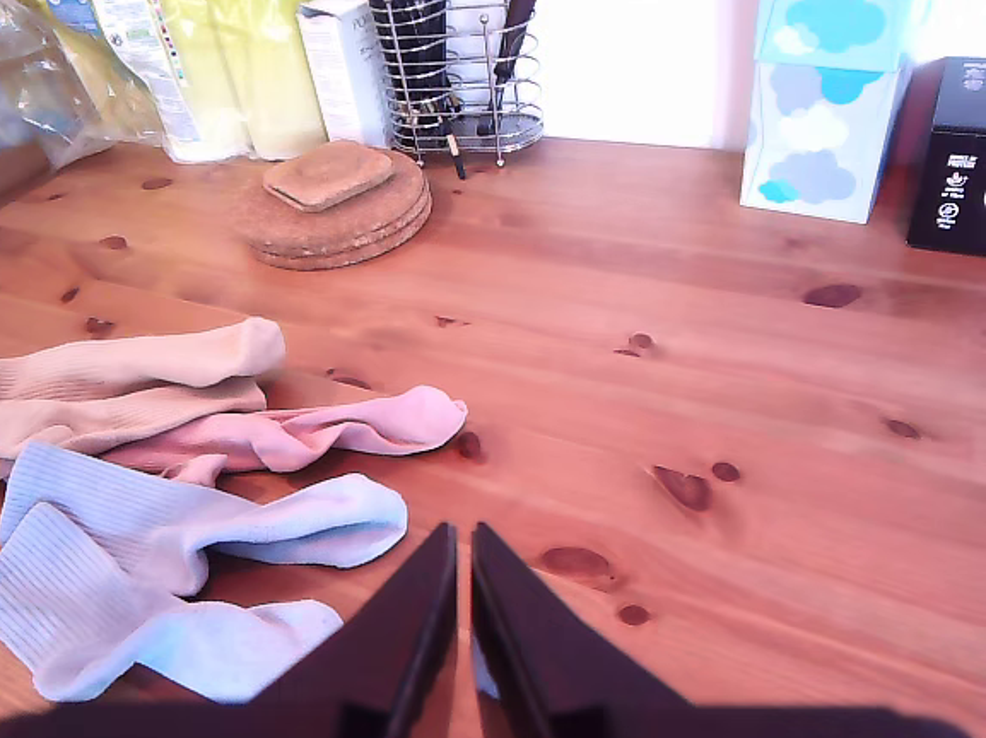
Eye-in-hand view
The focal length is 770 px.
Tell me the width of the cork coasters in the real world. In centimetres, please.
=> roughly 17.2 centimetres
